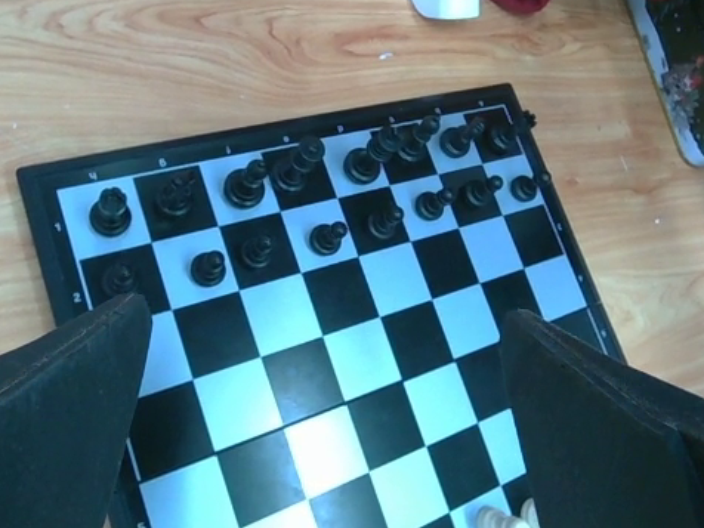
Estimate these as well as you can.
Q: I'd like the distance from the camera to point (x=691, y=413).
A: I'd estimate 8.7 centimeters.
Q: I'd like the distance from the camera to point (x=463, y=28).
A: I'd estimate 40.7 centimeters.
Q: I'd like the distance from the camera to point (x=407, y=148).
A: I'd estimate 33.4 centimeters.
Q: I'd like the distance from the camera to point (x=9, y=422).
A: I'd estimate 8.4 centimeters.
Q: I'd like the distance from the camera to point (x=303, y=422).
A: I'd estimate 28.7 centimeters.
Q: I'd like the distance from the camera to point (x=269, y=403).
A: I'd estimate 28.3 centimeters.
